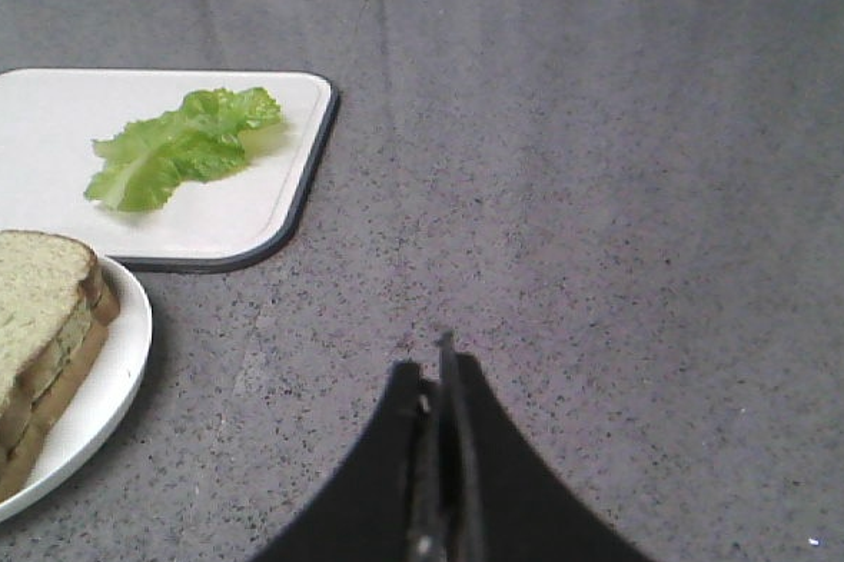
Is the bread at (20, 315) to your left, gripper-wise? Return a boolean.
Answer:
true
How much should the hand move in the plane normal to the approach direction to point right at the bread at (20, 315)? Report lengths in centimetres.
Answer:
20.2 left, 9.5 down
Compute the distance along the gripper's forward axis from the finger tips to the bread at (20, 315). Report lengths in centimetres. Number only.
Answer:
21.1
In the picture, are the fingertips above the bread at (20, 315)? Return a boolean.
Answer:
false
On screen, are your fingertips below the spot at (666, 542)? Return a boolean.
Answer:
false
